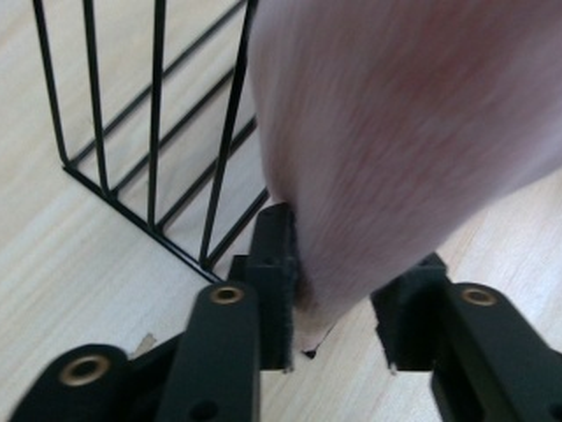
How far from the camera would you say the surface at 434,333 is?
8.0 centimetres or so.
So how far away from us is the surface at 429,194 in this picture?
The surface at 429,194 sits about 6.0 centimetres away.
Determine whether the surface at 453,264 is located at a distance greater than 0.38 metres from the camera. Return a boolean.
false
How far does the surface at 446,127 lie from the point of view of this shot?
Close to 5.1 centimetres.
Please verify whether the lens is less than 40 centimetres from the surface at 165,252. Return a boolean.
true
